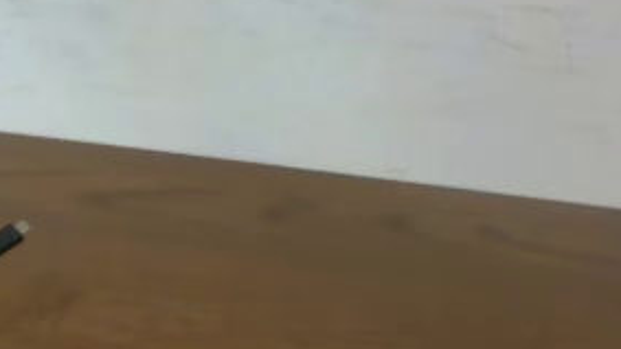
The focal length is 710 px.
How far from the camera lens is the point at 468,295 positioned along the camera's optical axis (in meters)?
0.480

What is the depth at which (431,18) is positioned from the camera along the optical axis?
1.915 feet

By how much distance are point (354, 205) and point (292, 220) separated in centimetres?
6.2

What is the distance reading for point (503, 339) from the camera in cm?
44.0

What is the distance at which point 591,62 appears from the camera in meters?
0.600

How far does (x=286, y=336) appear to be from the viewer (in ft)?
1.334

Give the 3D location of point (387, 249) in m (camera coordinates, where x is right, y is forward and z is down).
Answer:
(0.053, 0.520, 0.054)

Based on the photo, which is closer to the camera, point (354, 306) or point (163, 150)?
point (354, 306)

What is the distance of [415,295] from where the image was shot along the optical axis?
1.541ft

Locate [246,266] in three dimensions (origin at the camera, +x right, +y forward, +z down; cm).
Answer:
(-4.3, 46.9, 6.1)

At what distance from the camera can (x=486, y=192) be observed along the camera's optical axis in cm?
64.1

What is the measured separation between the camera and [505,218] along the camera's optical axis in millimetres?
596

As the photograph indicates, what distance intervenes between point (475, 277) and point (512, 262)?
0.140 ft

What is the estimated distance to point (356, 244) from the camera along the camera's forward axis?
0.520m

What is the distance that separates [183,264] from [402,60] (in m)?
0.253

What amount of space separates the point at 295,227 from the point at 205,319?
0.139m

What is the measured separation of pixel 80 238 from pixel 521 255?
31.7cm

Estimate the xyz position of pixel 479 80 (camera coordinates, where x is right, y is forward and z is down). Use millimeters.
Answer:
(130, 603, -72)

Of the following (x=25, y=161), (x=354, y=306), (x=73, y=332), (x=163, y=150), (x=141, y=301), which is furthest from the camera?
(x=163, y=150)

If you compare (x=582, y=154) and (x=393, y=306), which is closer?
(x=393, y=306)

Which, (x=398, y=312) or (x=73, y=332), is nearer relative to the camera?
(x=73, y=332)

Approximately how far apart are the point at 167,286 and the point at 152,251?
0.137 feet

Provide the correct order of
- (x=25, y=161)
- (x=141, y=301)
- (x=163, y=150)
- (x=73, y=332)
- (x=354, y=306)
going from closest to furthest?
(x=73, y=332) < (x=141, y=301) < (x=354, y=306) < (x=25, y=161) < (x=163, y=150)
